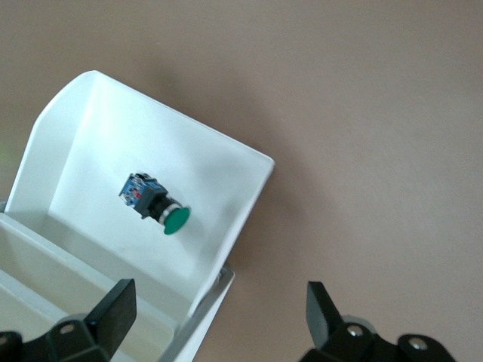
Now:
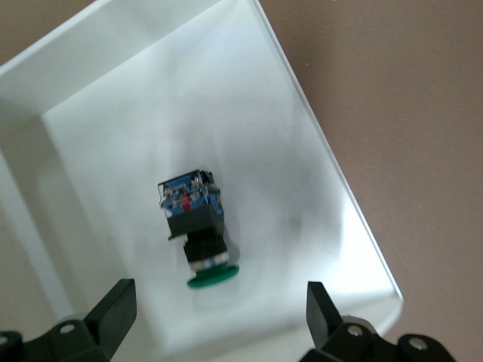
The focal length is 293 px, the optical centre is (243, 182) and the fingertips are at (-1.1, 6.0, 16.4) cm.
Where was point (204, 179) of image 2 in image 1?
[139, 176]
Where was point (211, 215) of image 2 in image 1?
[152, 190]
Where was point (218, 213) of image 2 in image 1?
[157, 187]
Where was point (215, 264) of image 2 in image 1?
[170, 210]
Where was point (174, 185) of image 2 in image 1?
[126, 190]
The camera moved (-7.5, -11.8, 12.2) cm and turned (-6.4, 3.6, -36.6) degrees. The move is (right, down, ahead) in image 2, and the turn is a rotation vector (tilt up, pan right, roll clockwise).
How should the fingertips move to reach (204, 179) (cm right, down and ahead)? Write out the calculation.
In image 1: (139, 176)
Lens distortion: small
Without the rotation = (139, 176) rotated by (6.4, -3.6, 36.6) degrees = (152, 75)
Parallax in y = 75 - 179 = -104 px
Pixels from centre = 75 - 182 = -107 px
Depth = (focal length × move down - pixels from centre × move ahead) / parallax = (293 × (-11.8) - (-107) × 12.2) / (-104) = (-3457.4 - (-1305.4)) / (-104) = -2152 / (-104) = 20.7 cm
Right of the camera = (x - centre x) × depth / focal length = (204 - 243) × 20.7 / 293 = -2.8 cm
Down from the camera = (y - centre y) × depth / focal length = (179 - 182) × 20.7 / 293 = -0.2 cm
From the fingertips = (right, down, depth) - fingertips = (-2.8, -0.2, 20.7) - (-1.1, 6.0, 16.4) = (-1.7, -6.2, 4.3) cm
If I closed now, would that point be between the fingertips? no
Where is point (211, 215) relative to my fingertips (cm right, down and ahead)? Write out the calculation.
In image 1: (152, 190)
Lens distortion: small
Without the rotation = (152, 190) rotated by (6.4, -3.6, 36.6) degrees = (155, 95)
Parallax in y = 95 - 215 = -120 px
Pixels from centre = 95 - 182 = -87 px
Depth = (focal length × move down - pixels from centre × move ahead) / parallax = (293 × (-11.8) - (-87) × 12.2) / (-120) = (-3457.4 - (-1061.4)) / (-120) = -2396 / (-120) = 20.0 cm
Right of the camera = (x - centre x) × depth / focal length = (211 - 243) × 20.0 / 293 = -2.2 cm
Down from the camera = (y - centre y) × depth / focal length = (215 - 182) × 20.0 / 293 = 2.3 cm
From the fingertips = (right, down, depth) - fingertips = (-2.2, 2.3, 20.0) - (-1.1, 6.0, 16.4) = (-1.1, -3.7, 3.6) cm
If I closed now, would that point be between the fingertips? no
